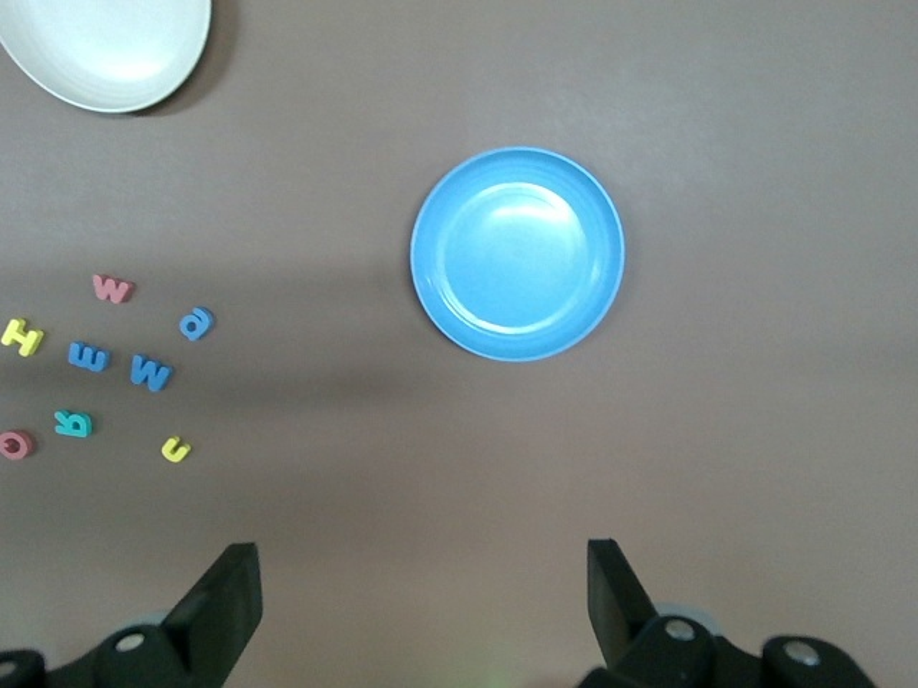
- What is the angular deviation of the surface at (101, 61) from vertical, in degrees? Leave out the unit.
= 87
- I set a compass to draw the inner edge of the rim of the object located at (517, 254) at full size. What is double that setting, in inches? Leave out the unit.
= 7.4
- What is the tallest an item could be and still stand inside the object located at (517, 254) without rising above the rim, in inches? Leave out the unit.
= 0.8
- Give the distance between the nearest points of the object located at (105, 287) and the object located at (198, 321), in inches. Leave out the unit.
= 2.2
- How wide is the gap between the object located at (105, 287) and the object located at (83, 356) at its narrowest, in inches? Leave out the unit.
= 2.1
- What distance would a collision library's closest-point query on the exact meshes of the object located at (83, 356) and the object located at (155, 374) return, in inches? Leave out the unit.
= 0.9
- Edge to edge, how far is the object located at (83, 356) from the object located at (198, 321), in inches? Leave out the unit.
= 3.3
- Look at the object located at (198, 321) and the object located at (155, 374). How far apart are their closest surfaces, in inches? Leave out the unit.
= 1.6
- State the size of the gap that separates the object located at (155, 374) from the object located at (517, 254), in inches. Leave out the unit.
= 10.8
